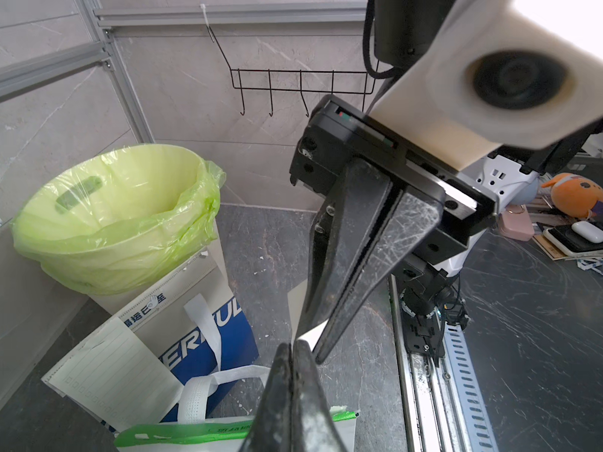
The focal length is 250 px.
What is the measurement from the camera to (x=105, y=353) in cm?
27.3

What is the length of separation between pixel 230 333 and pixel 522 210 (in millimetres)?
839

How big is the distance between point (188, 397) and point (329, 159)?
25.4 cm

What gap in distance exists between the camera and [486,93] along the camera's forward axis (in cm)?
6.7

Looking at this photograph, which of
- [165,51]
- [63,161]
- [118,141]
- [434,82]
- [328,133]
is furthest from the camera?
[118,141]

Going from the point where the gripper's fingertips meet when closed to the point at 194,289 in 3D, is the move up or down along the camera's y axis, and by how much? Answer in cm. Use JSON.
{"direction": "down", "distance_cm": 3.3}

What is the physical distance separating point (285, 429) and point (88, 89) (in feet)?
2.601

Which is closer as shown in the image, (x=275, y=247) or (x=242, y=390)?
(x=242, y=390)

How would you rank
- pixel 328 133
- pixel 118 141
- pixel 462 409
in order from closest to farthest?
pixel 328 133 < pixel 462 409 < pixel 118 141

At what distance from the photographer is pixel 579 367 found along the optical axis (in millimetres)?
503

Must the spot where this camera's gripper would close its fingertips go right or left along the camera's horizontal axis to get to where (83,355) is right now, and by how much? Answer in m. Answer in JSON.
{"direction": "left", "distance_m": 0.221}

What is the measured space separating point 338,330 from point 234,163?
75.8cm

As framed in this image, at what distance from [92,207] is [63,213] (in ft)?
0.160

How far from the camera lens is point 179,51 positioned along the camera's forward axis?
0.595 metres

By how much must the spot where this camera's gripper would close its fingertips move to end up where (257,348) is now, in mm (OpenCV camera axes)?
(-87, 185, 425)

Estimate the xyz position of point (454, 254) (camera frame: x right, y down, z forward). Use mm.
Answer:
(84, 15, 144)

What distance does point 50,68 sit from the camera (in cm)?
46.8

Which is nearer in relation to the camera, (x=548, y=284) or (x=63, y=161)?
(x=63, y=161)

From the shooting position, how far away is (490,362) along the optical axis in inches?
19.95

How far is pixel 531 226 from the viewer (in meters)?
0.707

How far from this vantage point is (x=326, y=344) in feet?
0.339

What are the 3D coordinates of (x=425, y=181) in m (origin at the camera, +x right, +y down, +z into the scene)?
(0.058, -0.020, 0.121)

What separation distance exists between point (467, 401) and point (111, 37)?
1.050 m

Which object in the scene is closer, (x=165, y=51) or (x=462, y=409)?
(x=462, y=409)

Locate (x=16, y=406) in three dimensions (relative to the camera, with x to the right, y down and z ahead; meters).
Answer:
(-0.513, 0.303, 0.447)

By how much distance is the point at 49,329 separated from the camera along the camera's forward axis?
1.751ft

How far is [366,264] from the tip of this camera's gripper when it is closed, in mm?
46
